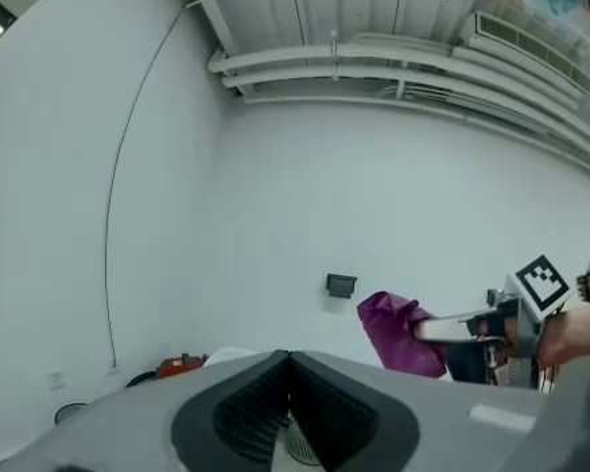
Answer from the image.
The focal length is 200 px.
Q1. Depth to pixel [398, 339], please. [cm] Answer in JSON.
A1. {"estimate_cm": 22.1}

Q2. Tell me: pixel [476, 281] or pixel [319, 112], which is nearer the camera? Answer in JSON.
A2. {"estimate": "pixel [476, 281]"}

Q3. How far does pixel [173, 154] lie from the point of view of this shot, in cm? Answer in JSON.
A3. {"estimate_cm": 116.8}

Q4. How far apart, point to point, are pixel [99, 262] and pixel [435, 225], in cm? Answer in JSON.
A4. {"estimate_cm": 197.8}

